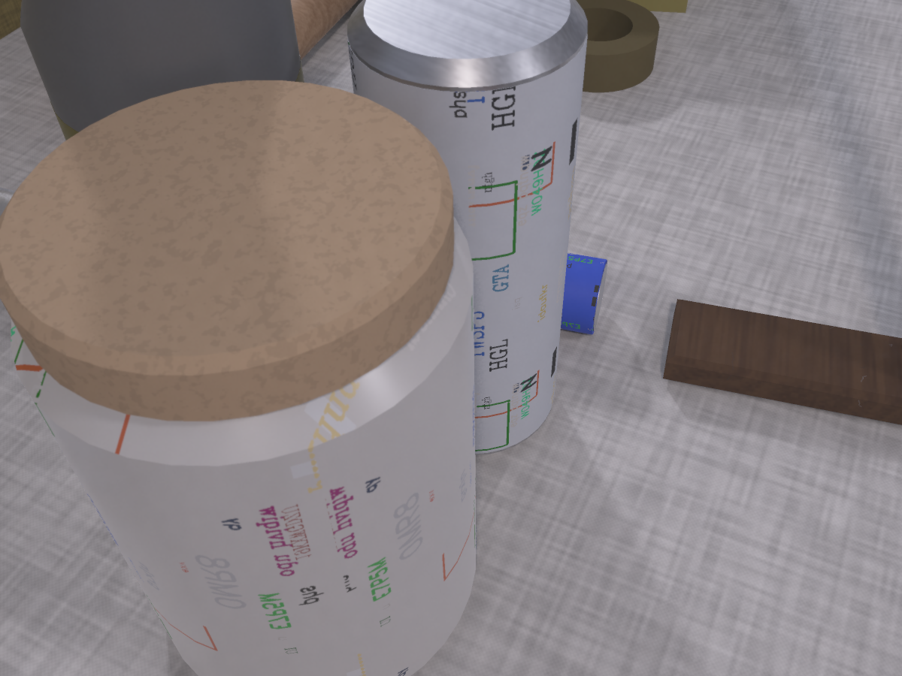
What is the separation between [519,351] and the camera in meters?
0.24

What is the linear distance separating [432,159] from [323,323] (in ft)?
0.14

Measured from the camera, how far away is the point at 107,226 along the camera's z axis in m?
0.15

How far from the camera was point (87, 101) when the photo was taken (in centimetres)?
19.2

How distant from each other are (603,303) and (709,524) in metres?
0.09

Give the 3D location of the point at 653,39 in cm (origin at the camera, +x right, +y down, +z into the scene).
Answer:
(9.2, -13.6, 40.9)

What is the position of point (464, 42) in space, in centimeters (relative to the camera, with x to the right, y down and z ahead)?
(0.3, -6.1, 18.4)

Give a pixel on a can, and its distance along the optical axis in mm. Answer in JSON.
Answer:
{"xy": [499, 167], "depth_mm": 195}

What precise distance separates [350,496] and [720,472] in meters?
0.15

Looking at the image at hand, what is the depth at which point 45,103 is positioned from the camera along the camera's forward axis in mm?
421

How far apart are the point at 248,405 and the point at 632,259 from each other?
225mm

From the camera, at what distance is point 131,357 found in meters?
0.13

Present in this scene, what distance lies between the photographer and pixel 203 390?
0.13 meters

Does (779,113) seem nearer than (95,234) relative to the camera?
No

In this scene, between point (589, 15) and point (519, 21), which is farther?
point (589, 15)

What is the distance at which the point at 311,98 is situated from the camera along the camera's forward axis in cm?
17.8

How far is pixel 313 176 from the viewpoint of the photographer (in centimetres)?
16.0

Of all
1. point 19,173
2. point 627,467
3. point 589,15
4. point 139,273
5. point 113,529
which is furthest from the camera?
point 589,15
